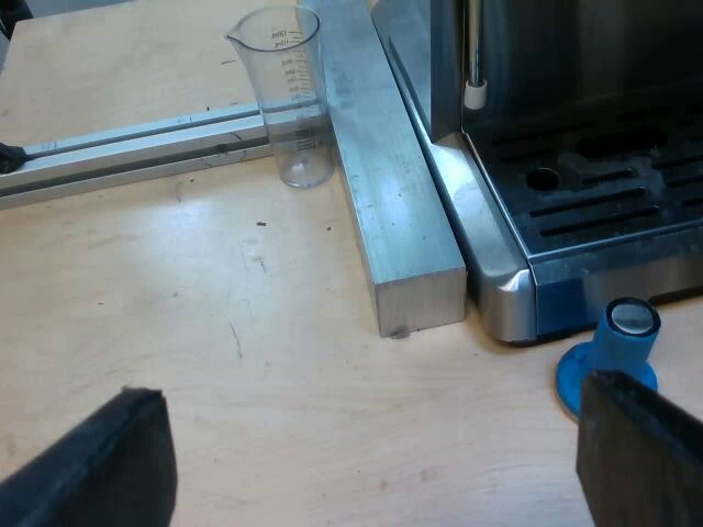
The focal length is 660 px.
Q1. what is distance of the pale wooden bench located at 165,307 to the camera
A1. 42.8 cm

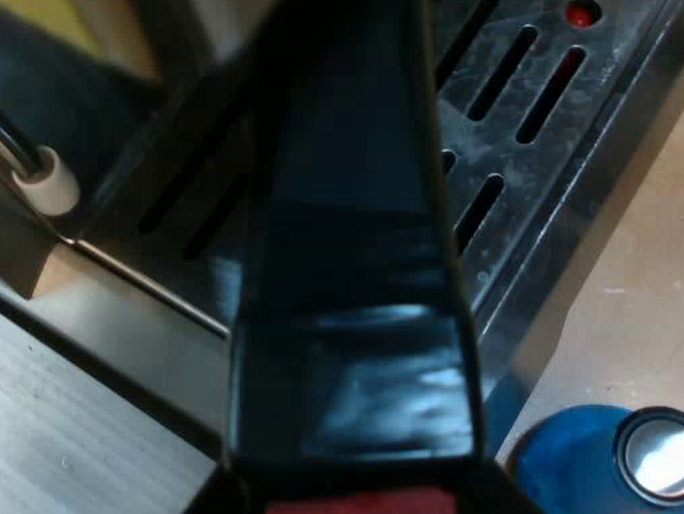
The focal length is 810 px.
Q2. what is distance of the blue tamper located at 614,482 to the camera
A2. 19.2 cm

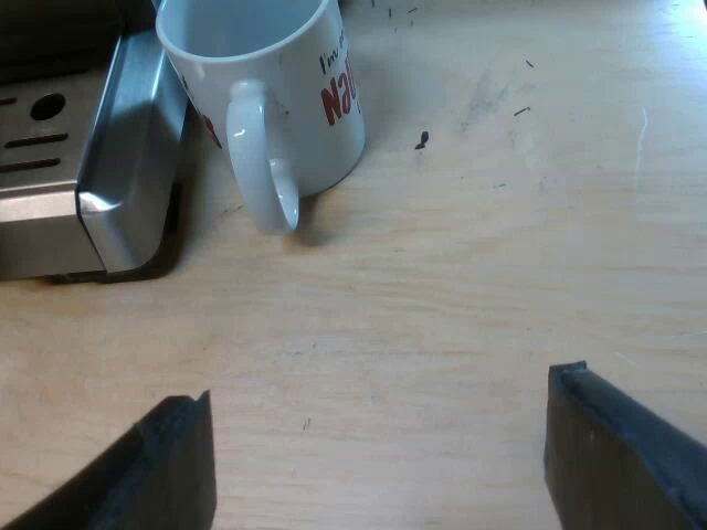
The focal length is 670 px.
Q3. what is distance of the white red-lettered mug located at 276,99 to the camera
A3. 29.9 cm

